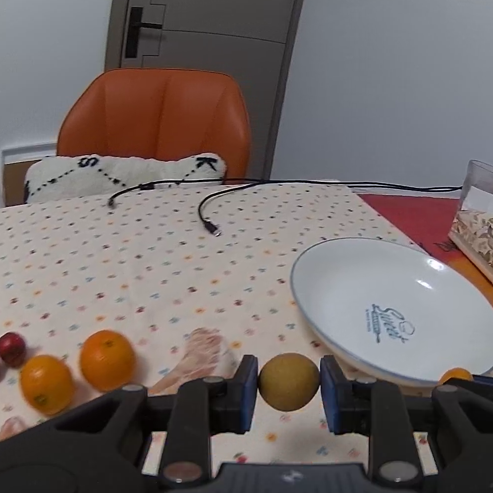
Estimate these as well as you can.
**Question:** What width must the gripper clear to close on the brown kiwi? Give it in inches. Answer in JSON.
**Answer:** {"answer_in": 1.0}

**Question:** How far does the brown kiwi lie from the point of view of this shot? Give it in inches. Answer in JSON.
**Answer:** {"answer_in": 5.8}

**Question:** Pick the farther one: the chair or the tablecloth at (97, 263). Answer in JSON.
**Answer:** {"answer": "chair"}

